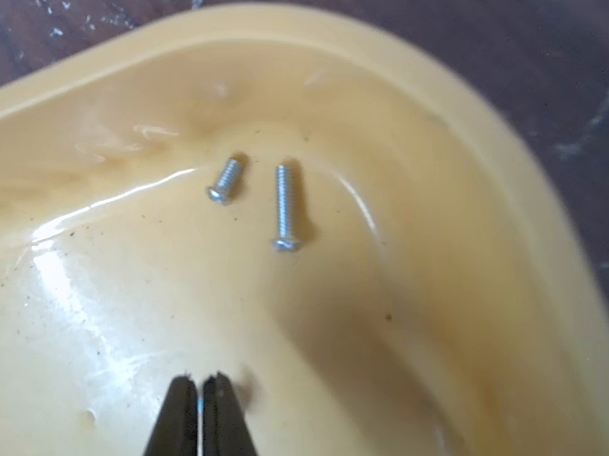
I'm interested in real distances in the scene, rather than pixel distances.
Prompt: how far pixel <308, 248> from pixel <401, 411>
No need to be exact. Write numbers in words.
Response: Five centimetres

Prompt: how far pixel <218, 342> from pixel <186, 9>
No need to be exact. Write numbers in words.
Response: Ten centimetres

Prompt: how far pixel <348, 418> from pixel <562, 78>
No need to be exact. Write numbers in words.
Response: Ten centimetres

Prompt: How much distance separates the camera from pixel <186, 9>? No need to be exact. Write numbers in words.
Response: Twelve centimetres

Prompt: What's the depth to pixel <401, 411>? No need to be exact. Write numbers in words.
Response: Thirteen centimetres

